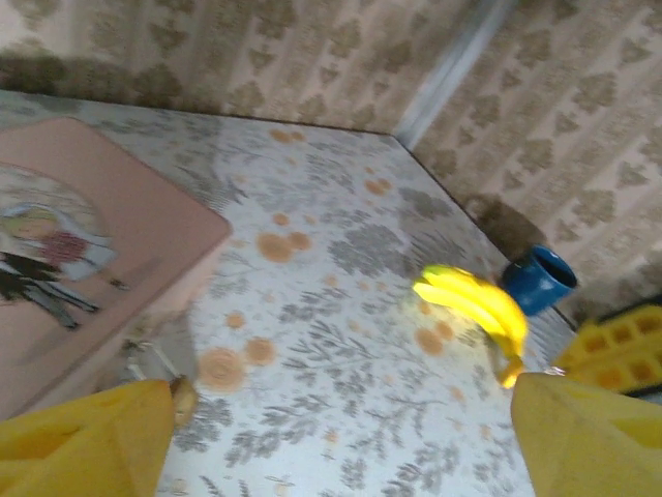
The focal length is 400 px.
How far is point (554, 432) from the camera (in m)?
0.077
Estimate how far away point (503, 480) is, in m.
0.402
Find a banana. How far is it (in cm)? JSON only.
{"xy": [451, 287], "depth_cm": 52.3}
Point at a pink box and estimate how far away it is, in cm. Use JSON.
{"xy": [109, 247], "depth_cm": 27.1}
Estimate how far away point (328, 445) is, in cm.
34.1
